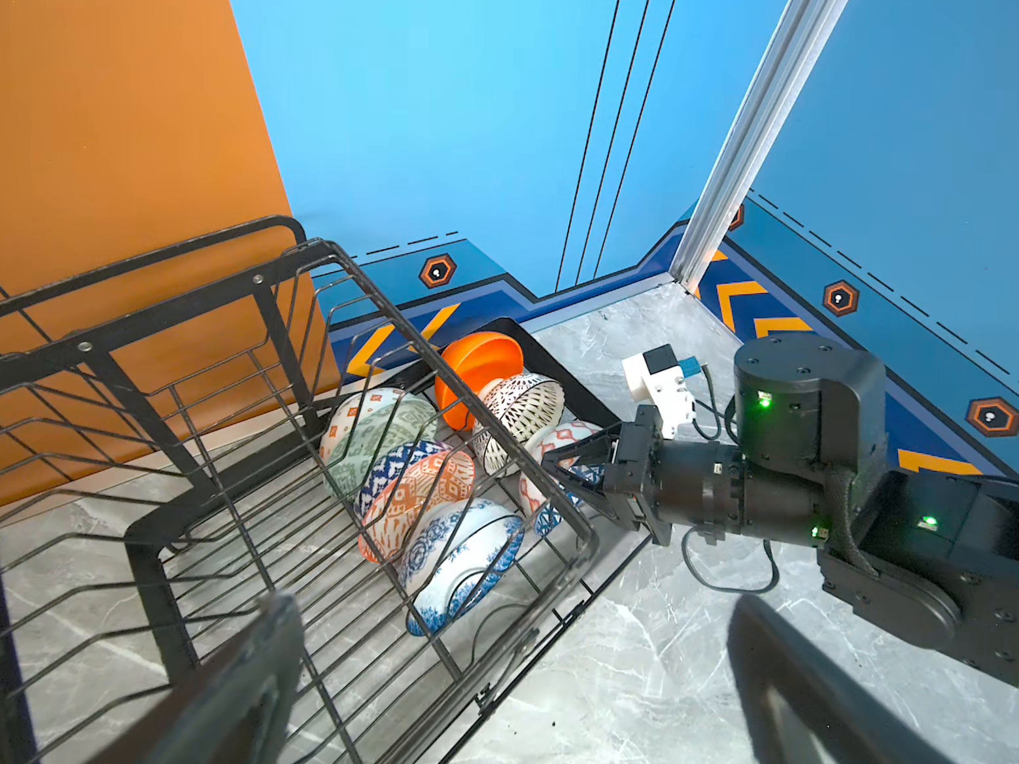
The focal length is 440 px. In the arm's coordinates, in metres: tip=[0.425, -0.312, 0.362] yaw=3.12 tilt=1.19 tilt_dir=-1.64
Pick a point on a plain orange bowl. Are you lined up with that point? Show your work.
Plain orange bowl: at (484, 356)
Where the gripper would land if lowered vertically: (460, 741)
Offset right in the picture ≈ -0.002 m
Offset up in the picture ≈ 0.301 m
Picture right, in the arm's axes = (cos(yaw), sin(yaw)) = (cos(3.12), sin(3.12)) = (-1.000, 0.022)
Picture up, in the arm's axes = (-sin(yaw), cos(yaw)) = (-0.022, -1.000)
Move = offset right × picture right + offset up × picture up = -0.002 × (-1.000, 0.022) + 0.301 × (-0.022, -1.000) = (-0.005, -0.301) m
Target = tip + move = (0.425, -0.312) + (-0.005, -0.301) = (0.420, -0.613) m
Length of the move = √((-0.005)² + (-0.301)²) = 0.301 m
Lined up (within 0.02 m)? 0.301 ≥ 0.02, so no
